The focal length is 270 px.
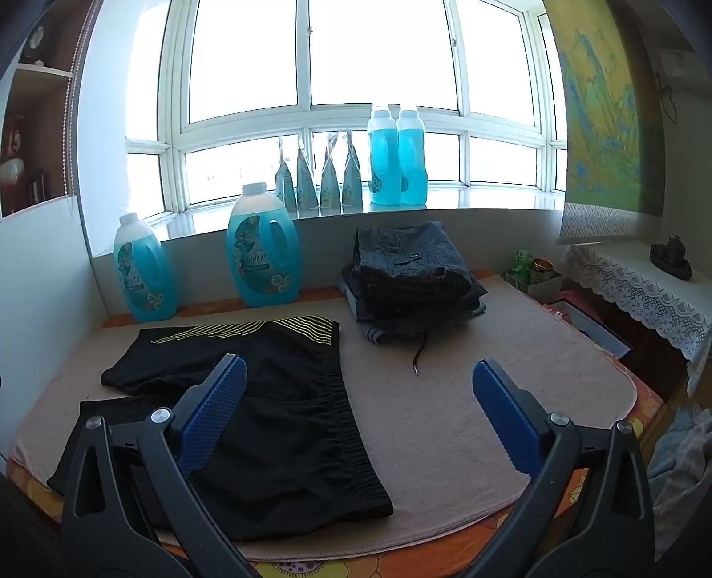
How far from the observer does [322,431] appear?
28.0 cm

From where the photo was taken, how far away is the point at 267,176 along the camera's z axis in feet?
4.193

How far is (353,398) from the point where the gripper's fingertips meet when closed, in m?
0.252

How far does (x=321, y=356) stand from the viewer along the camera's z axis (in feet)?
1.352

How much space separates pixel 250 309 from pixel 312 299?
14.8 cm

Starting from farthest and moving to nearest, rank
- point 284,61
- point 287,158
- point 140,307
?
point 284,61
point 287,158
point 140,307

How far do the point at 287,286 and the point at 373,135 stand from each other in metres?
0.478

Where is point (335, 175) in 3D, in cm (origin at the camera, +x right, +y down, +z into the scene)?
(-6.3, -29.9, 74.5)

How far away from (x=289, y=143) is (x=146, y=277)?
0.992m

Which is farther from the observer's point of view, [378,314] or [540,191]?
[540,191]

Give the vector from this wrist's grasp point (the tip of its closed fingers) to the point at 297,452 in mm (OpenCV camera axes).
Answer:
(-68, 156, 128)

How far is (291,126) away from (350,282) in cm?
100.1

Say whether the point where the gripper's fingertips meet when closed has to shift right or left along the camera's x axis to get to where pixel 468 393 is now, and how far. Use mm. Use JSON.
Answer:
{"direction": "right", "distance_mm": 153}

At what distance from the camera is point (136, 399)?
299 mm

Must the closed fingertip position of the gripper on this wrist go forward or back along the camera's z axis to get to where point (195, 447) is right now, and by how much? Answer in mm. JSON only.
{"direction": "back", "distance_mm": 67}

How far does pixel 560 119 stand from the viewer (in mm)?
1258

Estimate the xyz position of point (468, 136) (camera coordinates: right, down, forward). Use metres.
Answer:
(0.639, -0.828, 1.336)

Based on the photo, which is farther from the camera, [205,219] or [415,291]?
[205,219]

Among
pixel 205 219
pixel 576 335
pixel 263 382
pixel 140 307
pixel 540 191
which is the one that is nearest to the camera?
pixel 263 382

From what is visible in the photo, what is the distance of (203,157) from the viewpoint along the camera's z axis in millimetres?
1153

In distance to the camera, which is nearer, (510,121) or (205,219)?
(205,219)

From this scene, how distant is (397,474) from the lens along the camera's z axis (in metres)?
0.237

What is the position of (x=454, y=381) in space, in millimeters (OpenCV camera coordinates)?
(142, 147, 365)

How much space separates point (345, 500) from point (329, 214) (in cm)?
58.8

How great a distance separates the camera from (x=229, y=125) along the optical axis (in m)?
1.090

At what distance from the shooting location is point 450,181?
1.465 m

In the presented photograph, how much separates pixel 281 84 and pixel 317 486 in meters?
1.502
